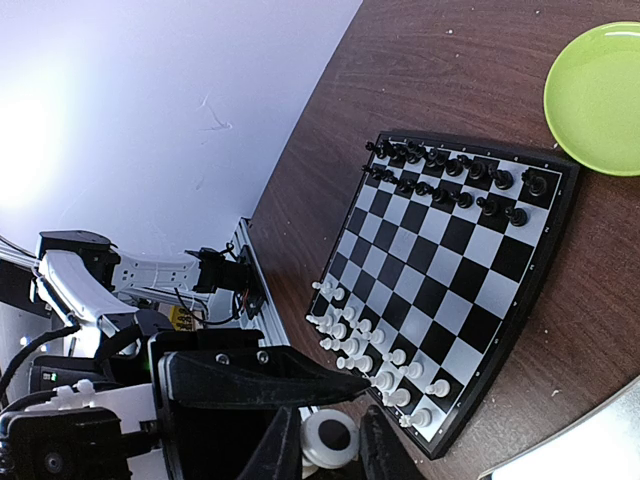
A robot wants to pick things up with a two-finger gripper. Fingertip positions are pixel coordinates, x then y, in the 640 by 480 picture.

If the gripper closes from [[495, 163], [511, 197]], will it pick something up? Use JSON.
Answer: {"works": true}

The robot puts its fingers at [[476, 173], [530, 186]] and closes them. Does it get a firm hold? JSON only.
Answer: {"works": true}

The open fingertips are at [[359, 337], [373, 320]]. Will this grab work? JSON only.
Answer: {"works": true}

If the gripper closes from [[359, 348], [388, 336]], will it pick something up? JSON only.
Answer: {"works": false, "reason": "blocked"}

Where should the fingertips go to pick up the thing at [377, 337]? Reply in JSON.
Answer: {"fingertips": [[358, 317], [383, 344]]}

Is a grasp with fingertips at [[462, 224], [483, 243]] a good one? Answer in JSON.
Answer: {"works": false, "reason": "misses"}

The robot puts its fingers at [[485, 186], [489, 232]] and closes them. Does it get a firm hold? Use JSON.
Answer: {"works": true}

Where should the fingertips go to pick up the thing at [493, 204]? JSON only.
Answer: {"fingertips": [[477, 228], [502, 188]]}

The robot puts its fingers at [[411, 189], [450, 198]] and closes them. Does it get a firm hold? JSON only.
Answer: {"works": true}

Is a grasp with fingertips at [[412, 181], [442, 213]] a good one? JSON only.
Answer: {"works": true}

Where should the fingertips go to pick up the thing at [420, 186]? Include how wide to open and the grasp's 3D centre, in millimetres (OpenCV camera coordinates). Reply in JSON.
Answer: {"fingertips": [[406, 191], [457, 194]], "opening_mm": 71, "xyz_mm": [108, -46, 335]}

